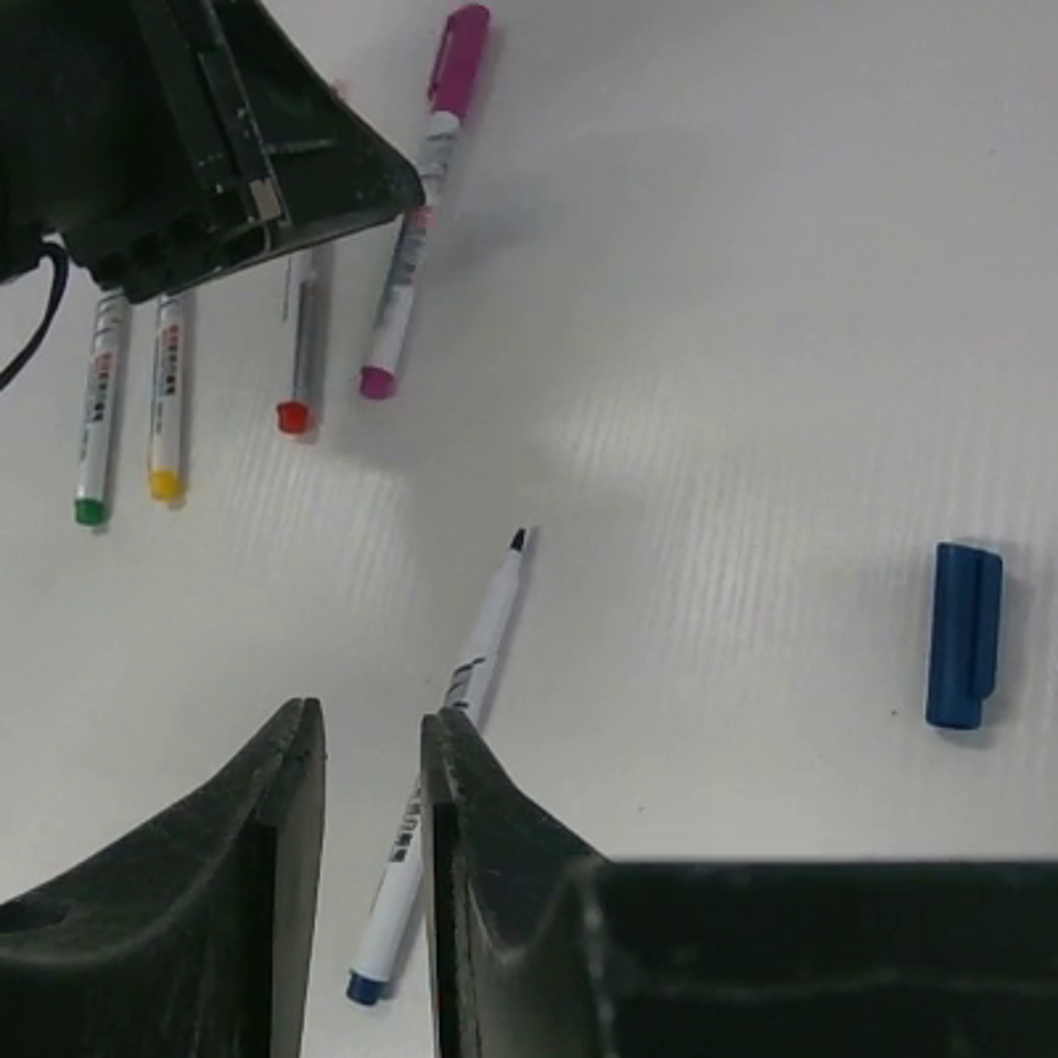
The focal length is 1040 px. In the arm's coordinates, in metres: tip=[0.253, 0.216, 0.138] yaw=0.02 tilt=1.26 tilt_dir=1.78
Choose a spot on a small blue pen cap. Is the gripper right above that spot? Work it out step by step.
Small blue pen cap: pixel (966, 575)
Where the gripper would land: (674, 815)
Offset right in the picture ≈ 0.072 m
Offset up in the picture ≈ 0.046 m
Picture right, in the arm's axes = (cos(yaw), sin(yaw)) = (cos(0.02), sin(0.02)) = (1.000, 0.020)
Picture up, in the arm's axes = (-sin(yaw), cos(yaw)) = (-0.020, 1.000)
Move = offset right * picture right + offset up * picture up = 0.072 * (1.000, 0.020) + 0.046 * (-0.020, 1.000) = (0.071, 0.047) m
Goal = tip + move = (0.253, 0.216) + (0.071, 0.047) = (0.324, 0.263) m
Distance to move = sqrt(0.071^2 + 0.047^2) = 0.085 m
Lined up (within 0.02 m)? 0.085 >= 0.02, so no
